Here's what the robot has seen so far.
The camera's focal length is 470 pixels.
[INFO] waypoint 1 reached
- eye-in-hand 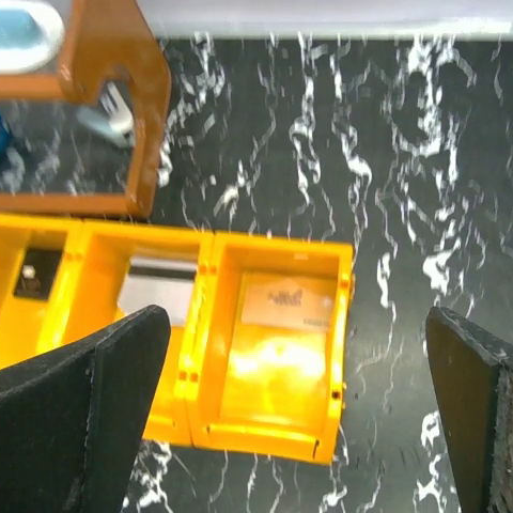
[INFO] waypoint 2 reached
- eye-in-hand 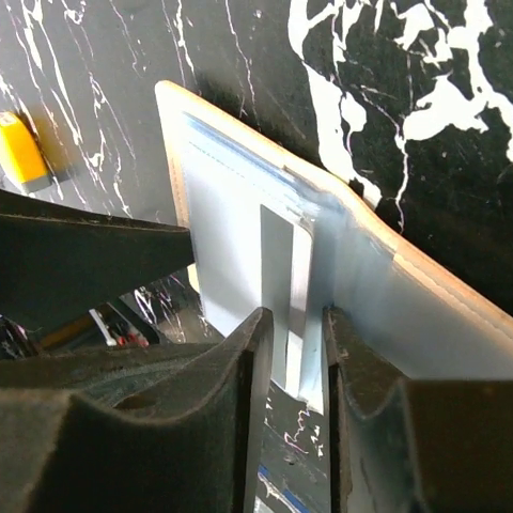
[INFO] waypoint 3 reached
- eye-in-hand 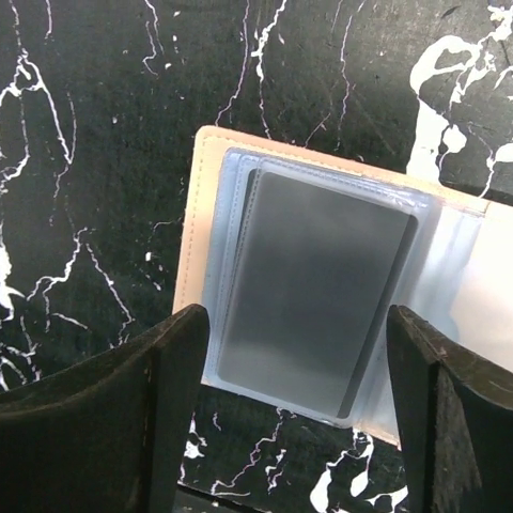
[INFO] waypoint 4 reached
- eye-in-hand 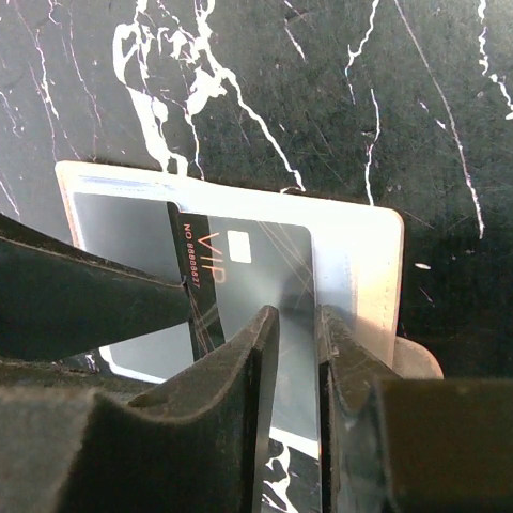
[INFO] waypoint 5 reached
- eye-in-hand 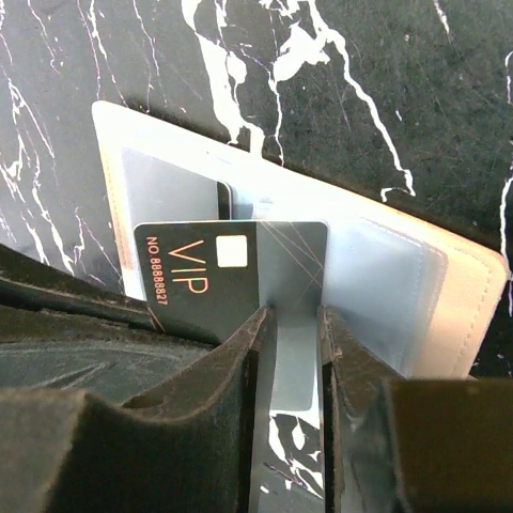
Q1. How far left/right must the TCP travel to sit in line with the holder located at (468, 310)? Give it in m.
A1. 0.047 to the right

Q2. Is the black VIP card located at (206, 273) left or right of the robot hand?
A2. left

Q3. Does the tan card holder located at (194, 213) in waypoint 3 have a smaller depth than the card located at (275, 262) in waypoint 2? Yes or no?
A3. no

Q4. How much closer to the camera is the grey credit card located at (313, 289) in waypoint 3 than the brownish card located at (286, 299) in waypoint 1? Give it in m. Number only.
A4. 0.286

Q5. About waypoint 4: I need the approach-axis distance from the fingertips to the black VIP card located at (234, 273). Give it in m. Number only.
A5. 0.020

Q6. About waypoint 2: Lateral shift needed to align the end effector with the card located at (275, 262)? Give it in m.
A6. 0.006 to the left

